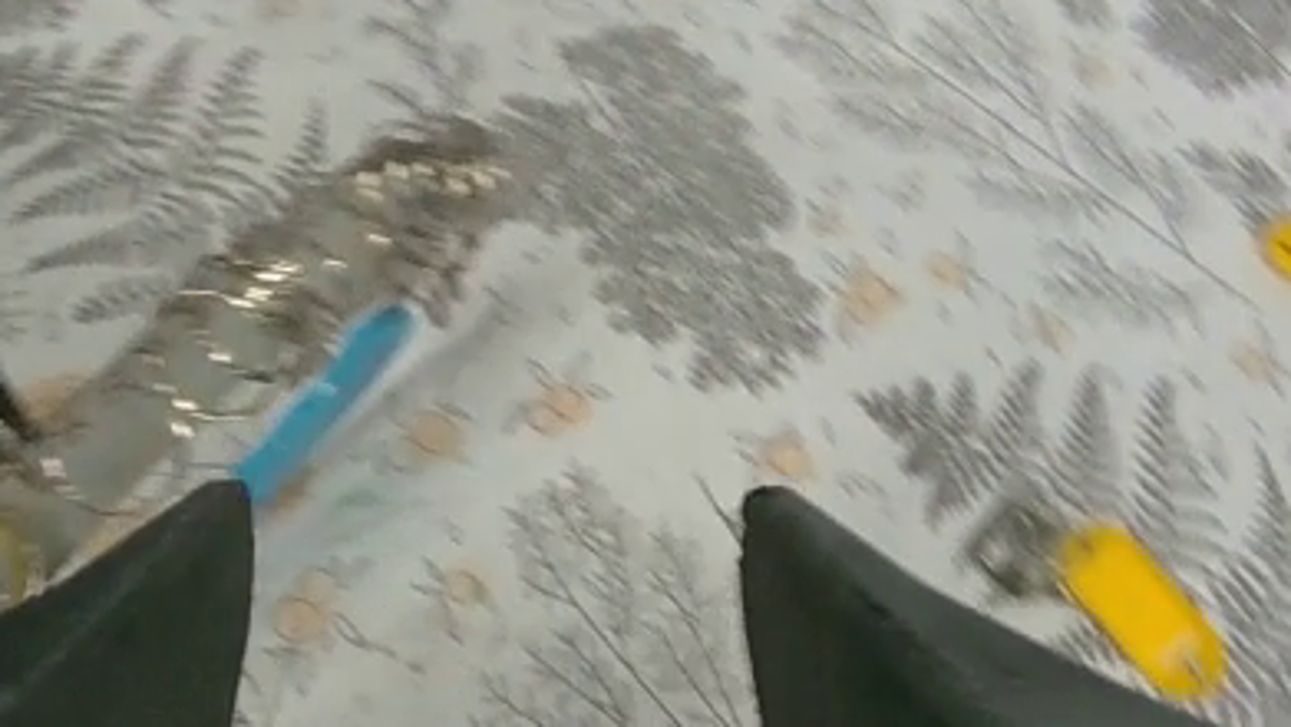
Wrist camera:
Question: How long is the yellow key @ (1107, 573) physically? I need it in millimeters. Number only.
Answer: 51

